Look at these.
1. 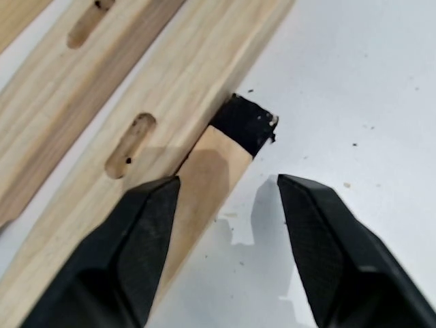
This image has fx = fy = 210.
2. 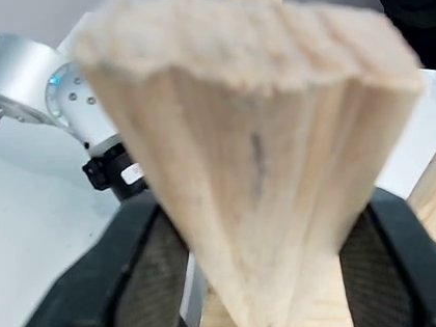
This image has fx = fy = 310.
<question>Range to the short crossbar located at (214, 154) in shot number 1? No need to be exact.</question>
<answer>11 cm.</answer>
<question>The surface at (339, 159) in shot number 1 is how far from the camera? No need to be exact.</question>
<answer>11 cm.</answer>
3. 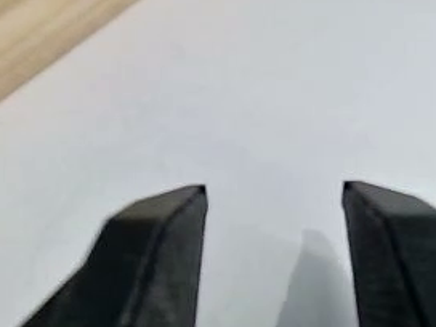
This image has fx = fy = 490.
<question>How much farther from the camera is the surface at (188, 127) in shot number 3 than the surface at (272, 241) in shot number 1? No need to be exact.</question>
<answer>3 cm.</answer>
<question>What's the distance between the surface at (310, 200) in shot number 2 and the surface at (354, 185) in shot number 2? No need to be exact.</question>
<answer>1 cm.</answer>
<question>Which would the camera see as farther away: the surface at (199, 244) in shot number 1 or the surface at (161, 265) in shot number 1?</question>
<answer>The surface at (199, 244) in shot number 1.</answer>
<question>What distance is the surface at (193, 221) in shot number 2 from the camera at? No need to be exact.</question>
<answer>7 cm.</answer>
